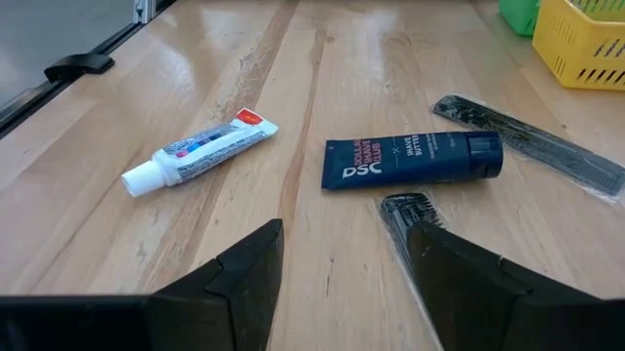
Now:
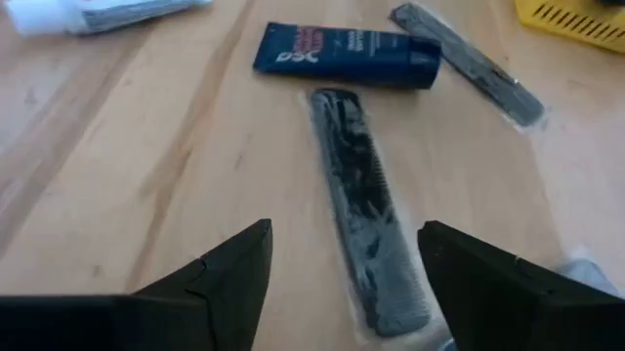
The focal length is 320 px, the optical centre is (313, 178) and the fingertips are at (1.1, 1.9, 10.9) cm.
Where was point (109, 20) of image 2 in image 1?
[196, 170]
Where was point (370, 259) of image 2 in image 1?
out of view
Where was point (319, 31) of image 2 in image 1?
[376, 142]
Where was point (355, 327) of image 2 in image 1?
out of view
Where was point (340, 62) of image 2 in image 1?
[403, 169]
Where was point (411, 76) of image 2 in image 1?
[476, 169]
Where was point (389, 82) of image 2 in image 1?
[454, 178]
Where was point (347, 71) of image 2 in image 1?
[411, 176]
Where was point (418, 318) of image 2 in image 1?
out of view
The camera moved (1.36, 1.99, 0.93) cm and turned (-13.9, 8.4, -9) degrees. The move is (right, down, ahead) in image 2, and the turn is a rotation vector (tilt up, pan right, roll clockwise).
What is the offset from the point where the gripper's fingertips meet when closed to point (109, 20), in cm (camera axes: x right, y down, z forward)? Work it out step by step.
Match in image 1: (196, 170)
Lens distortion: small
With the camera's turn undone = (196, 170) rotated by (13.9, -8.4, 9) degrees = (142, 62)
Disparity in y = 62 − 20 = 42 px
Pixels from centre = 62 − 178 = -116 px
Depth = (focal length × move down − pixels from centre × move ahead) / disparity = (320 × 1.99 − (-116) × 0.93) / 42 = (636.8 − (-107.88)) / 42 = 744.68 / 42 = 17.7 cm
Right of the camera ≈ -11.5 cm
Down from the camera ≈ -8.9 cm
Offset = (right, down, depth) − fingertips = (-11.5, -8.9, 17.7) − (1.1, 1.9, 10.9) = (-12.6, -10.8, 6.8) cm
Between the fingers? no
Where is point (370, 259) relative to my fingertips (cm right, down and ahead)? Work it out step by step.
Match in image 1: out of view, so can't triangulate
Depth by eye ≈ 13.6 cm
Right of the camera = (x − centre x) × depth / focal length = (370 − 313) × 13.6 / 320 = 2.4 cm
Down from the camera = (y − centre y) × depth / focal length = (259 − 178) × 13.6 / 320 = 3.4 cm
Offset = (right, down, depth) − fingertips = (2.4, 3.4, 13.6) − (1.1, 1.9, 10.9) = (1.3, 1.5, 2.7) cm
Between the fingers? no
